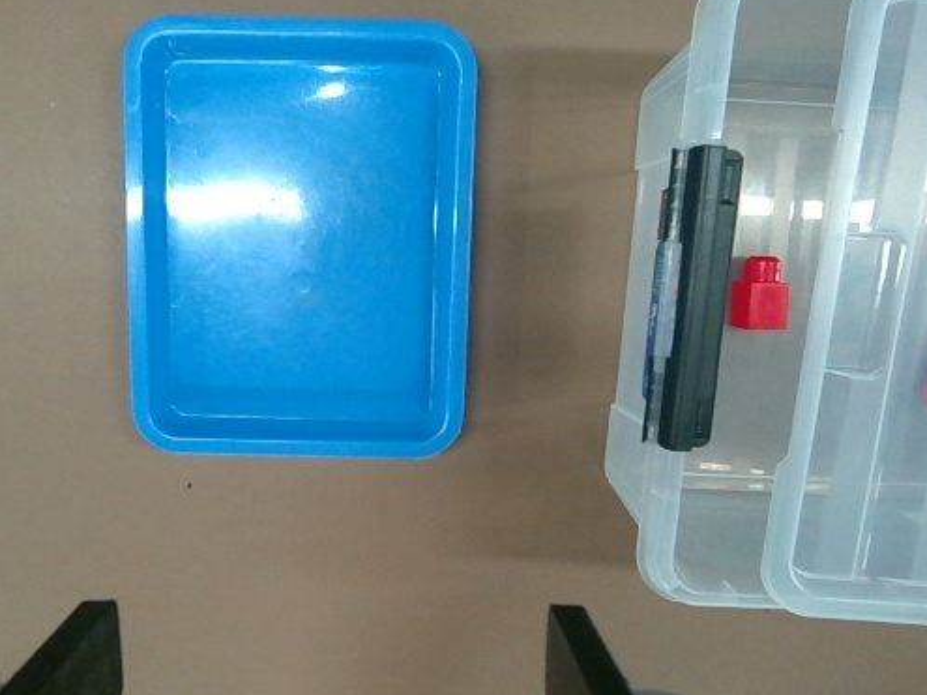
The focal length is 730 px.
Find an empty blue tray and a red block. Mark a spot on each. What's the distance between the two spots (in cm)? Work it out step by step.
Empty blue tray: at (148, 251), depth ≈ 56.4 cm
Red block: at (757, 293), depth ≈ 55.3 cm
Offset in the image plane ≈ 47.0 cm
Depth offset = 56.4 − 55.3 = 1.1 cm
Straight-line distance = √(offset in the image plane² + depth offset²) = √(47.0² + 1.1²) = 47.0 cm
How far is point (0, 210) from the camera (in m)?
0.58
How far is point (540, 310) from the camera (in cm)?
59.4
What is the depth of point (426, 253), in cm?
58.6
